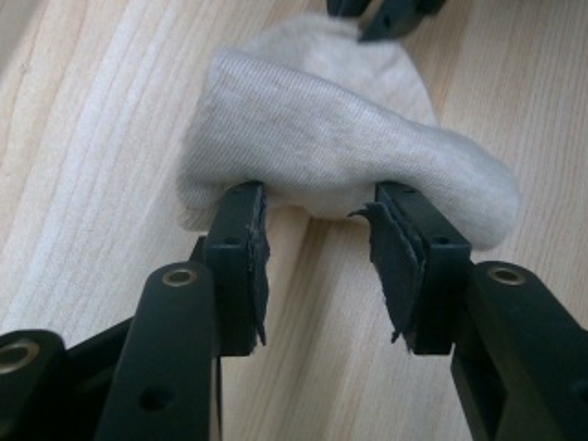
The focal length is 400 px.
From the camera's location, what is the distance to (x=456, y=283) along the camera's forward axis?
0.074 m

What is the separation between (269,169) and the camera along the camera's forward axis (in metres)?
0.089

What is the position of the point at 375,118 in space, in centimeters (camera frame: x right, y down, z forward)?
(1.7, -2.1, 8.4)

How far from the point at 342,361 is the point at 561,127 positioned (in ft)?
0.404

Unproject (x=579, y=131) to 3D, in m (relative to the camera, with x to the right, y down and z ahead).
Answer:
(0.112, -0.035, 0.155)

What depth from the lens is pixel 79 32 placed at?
150 mm

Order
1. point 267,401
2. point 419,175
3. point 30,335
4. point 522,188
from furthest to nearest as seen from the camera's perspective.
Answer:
point 522,188 → point 267,401 → point 419,175 → point 30,335

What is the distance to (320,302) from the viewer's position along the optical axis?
0.134m

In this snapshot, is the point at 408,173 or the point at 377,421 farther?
the point at 377,421

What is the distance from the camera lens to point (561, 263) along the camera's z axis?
143 millimetres

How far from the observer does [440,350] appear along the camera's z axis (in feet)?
0.260

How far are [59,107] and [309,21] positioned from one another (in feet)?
0.308

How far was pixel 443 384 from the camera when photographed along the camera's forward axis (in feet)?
0.429

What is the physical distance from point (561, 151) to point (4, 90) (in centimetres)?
20.9

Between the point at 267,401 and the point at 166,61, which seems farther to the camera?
the point at 166,61

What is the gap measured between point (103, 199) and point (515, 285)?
0.125 m

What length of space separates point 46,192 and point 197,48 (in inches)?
2.97

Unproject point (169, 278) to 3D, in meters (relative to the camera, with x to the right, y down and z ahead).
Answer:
(-0.022, 0.010, 0.071)

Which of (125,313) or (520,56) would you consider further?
(520,56)

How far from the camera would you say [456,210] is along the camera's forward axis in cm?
9.0

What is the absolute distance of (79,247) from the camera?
13.2cm

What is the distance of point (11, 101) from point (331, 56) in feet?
0.378

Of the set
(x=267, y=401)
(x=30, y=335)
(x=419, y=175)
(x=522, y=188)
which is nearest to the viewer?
(x=30, y=335)
